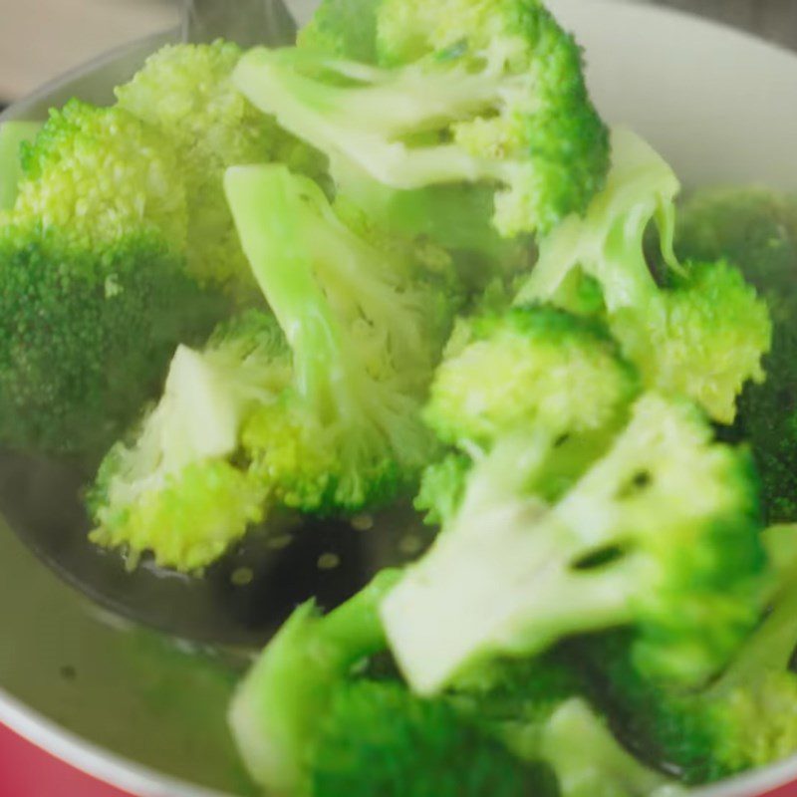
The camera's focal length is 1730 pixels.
The camera sees the broccoli floret at (590, 556) at a depth of twenty-six centimetres.
The camera sees pixel (121, 161) at a depth of thirty-three centimetres.
The camera sees pixel (682, 278) at a depth of thirty centimetres.
The camera sees pixel (424, 615) at a depth of twenty-six centimetres.
